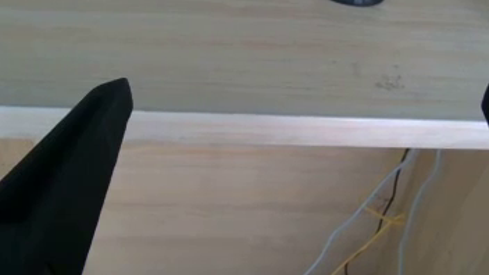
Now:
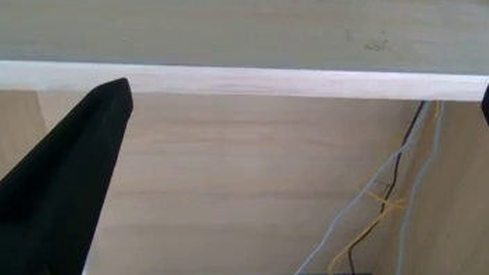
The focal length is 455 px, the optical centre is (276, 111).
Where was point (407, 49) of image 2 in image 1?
[424, 87]
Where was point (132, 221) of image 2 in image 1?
[122, 234]
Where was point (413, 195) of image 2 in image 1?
[413, 210]
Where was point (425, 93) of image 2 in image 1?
[446, 142]
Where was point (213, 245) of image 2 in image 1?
[205, 257]
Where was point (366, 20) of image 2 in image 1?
[376, 50]
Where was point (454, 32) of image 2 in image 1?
[475, 66]
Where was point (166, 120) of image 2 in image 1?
hidden
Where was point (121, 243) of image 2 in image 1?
[110, 256]
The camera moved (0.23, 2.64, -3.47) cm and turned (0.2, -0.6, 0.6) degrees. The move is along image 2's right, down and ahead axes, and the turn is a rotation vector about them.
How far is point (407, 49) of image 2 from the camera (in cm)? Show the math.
Match in image 1: (424, 87)
Lens distortion: small
Without the rotation = (424, 87) rotated by (-0.2, 0.6, -0.6) degrees = (429, 87)
Shift in y = 87 − 49 = 38 px
Pixels from centre = 87 − 111 = -24 px
Depth = (focal length × move down − pixels from centre × move ahead) / shift = (455 × 2.64 − (-24) × (-3.47)) / 38 = (1201.2 − 83.28) / 38 = 1117.92 / 38 = 29.4 cm
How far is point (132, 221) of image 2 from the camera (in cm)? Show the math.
Match in image 1: (122, 234)
Lens distortion: small
Without the rotation = (122, 234) rotated by (-0.2, 0.6, -0.6) degrees = (128, 237)
Shift in y = 237 − 221 = 16 px
Pixels from centre = 237 − 111 = 126 px
Depth = (focal length × move down − pixels from centre × move ahead) / shift = (455 × 2.64 − 126 × (-3.47)) / 16 = (1201.2 − (-437.22)) / 16 = 1638.42 / 16 = 102.4 cm
